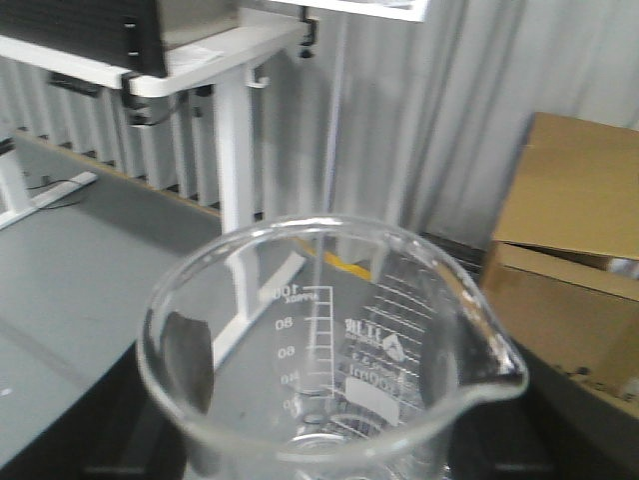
how much deeper in the frame is the point at (510,221) than the point at (593,454)
=> Around 2.8 feet
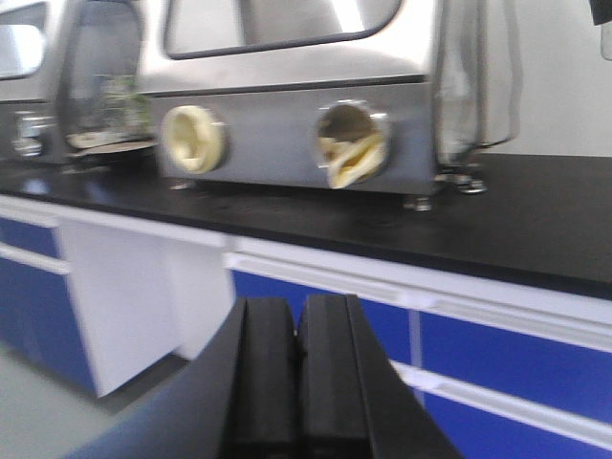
how much deeper in the frame is the point at (103,228) than the point at (482,48)
=> Around 1.0 feet
